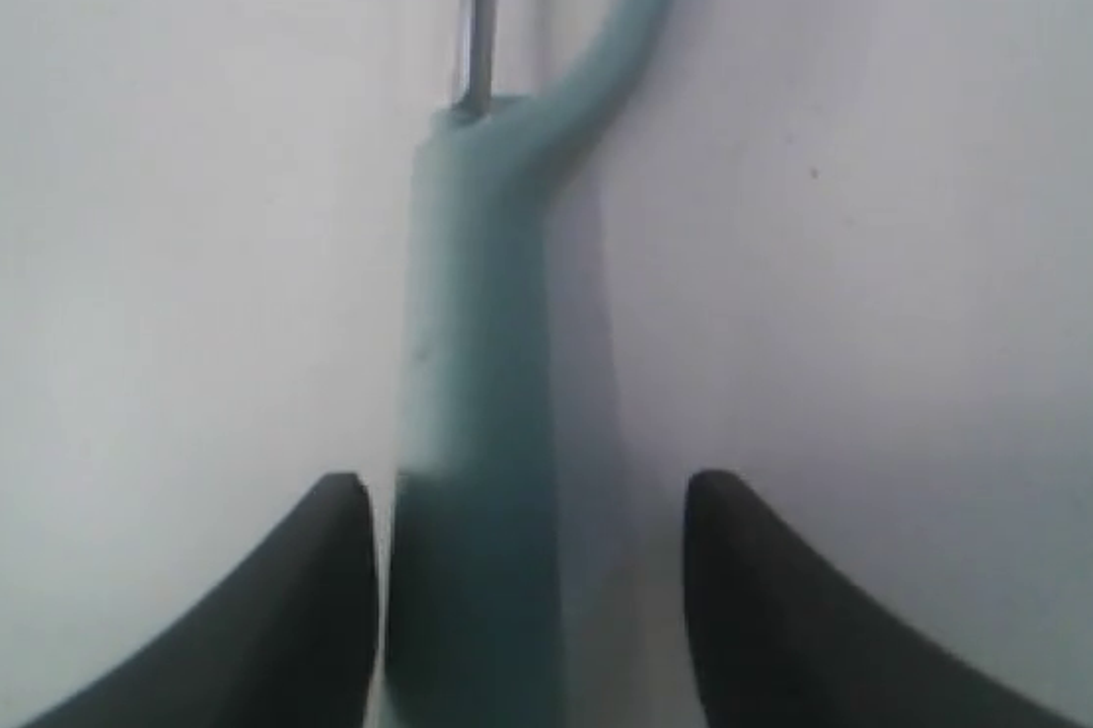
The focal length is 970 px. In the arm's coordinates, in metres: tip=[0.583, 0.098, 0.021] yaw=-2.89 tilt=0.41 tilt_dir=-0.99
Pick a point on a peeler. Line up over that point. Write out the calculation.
Peeler: pixel (482, 354)
Spot straight below the gripper: (512, 550)
Gap right in the picture ≈ -0.004 m
Gap up in the picture ≈ 0.025 m
Picture right, in the arm's axes = (cos(yaw), sin(yaw)) = (cos(-2.89), sin(-2.89)) = (-0.969, -0.249)
Picture up, in the arm's axes = (-sin(yaw), cos(yaw)) = (0.249, -0.969)
Move = gap right × picture right + gap up × picture up = -0.004 × (-0.969, -0.249) + 0.025 × (0.249, -0.969) = (0.010, -0.023) m
New position = tip + move = (0.583, 0.098) + (0.010, -0.023) = (0.593, 0.075) m
Length of the move = √(0.010² + (-0.023)²) = 0.025 m
Lined up to begin with (within 0.02 m)? 0.025 ≥ 0.02, so no
